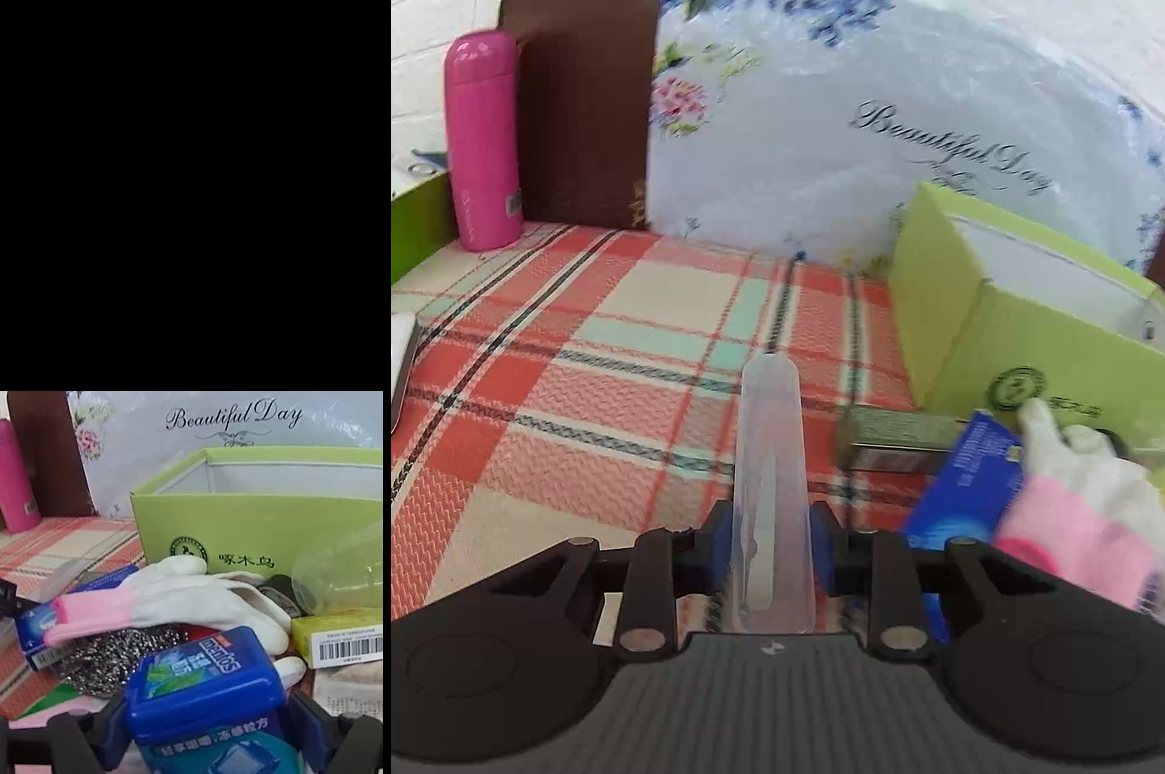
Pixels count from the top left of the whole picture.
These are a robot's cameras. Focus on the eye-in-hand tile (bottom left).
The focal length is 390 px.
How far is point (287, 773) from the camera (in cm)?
11.7
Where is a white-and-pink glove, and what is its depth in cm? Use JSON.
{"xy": [191, 597], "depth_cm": 23.0}
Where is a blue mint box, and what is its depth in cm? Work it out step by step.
Pixel: (207, 681)
Opposite edges: (139, 745), (285, 706)
Size in pixels = √((285 - 139)² + (745 - 706)²) = 151 px
True size ≈ 4.6 cm
Depth = focal length · true size / size in pixels = 390 · 4.6 / 151 = 11.9 cm
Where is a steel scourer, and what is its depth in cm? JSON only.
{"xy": [118, 655], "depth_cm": 20.9}
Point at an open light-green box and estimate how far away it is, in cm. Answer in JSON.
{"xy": [317, 524], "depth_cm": 27.4}
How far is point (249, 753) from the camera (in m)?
0.116
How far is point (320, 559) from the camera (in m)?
0.288
